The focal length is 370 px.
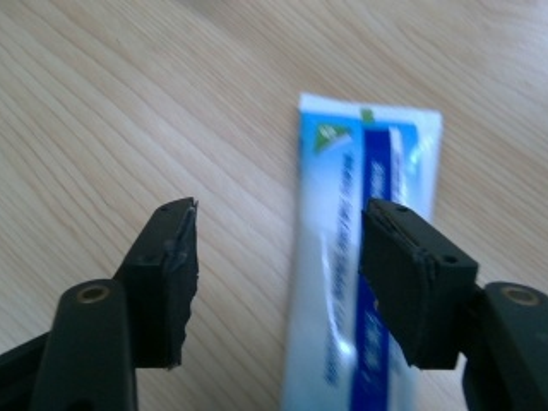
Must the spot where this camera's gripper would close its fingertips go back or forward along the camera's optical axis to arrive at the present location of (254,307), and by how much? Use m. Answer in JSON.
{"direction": "forward", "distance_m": 0.031}

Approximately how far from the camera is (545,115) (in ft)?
0.55

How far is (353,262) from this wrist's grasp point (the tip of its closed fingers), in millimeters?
49

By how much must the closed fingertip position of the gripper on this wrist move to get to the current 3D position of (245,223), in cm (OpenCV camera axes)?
(-1.3, 0.1, 4.2)

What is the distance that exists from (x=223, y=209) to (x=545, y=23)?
0.18 m

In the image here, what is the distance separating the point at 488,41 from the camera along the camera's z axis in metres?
0.18

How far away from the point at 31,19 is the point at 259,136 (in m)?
0.15

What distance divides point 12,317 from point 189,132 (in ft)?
0.35

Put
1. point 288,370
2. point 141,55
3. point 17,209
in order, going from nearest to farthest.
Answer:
1. point 288,370
2. point 17,209
3. point 141,55

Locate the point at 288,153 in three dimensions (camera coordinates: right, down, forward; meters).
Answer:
(0.006, -0.023, 0.165)

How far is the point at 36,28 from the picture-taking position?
0.20 metres

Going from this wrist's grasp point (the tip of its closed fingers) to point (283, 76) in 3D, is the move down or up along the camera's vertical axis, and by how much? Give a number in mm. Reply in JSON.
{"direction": "up", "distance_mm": 68}

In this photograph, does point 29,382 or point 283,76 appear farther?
point 283,76

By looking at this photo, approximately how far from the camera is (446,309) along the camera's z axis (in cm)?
7.3

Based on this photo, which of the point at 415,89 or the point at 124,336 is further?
the point at 415,89

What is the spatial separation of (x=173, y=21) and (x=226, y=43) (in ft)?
0.11

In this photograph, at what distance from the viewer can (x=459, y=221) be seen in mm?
153

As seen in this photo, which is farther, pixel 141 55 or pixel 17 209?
pixel 141 55

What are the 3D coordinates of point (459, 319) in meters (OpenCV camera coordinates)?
(0.035, 0.022, 0.074)

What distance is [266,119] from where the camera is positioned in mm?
171

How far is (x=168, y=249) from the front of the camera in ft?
0.24

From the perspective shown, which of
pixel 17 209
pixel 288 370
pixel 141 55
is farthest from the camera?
pixel 141 55

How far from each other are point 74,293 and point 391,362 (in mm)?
113

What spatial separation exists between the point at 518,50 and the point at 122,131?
18.9cm

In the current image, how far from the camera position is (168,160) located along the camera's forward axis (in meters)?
0.17

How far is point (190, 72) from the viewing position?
0.595ft

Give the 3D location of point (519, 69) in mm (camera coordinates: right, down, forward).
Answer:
(111, -62, 177)
